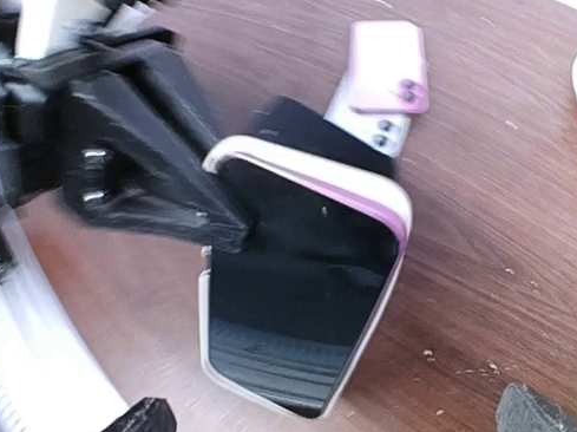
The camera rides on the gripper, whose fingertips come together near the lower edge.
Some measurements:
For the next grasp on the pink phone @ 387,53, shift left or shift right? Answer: right
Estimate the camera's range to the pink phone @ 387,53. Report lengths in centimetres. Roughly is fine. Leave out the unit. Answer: 40
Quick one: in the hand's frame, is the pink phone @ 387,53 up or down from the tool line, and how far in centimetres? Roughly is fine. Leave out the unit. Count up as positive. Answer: 7
